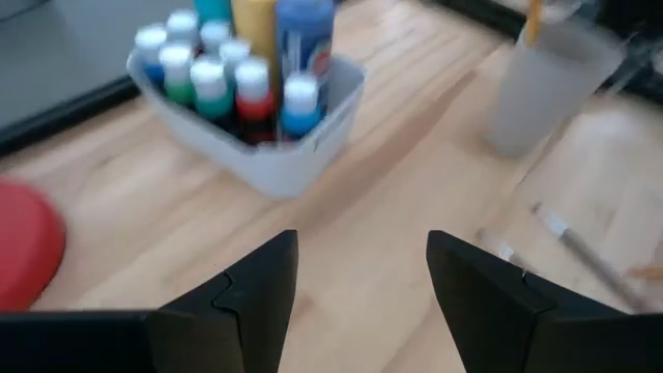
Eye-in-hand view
In the plane perpendicular to the gripper's axis, the tool must move to align with the blue bottle located at (305, 16) by three centimetres left and nine centimetres up.
In end-effector coordinates, the vertical delta from the gripper's pointing axis to the tall white cup is five centimetres up.
The blue bottle located at (305, 16) appears at a camera distance of twenty-six centimetres.
The forward offset of the tall white cup from the gripper's fingertips along the gripper's pointing direction is twenty centimetres.
Relative to the gripper, the tall white cup is on the right.
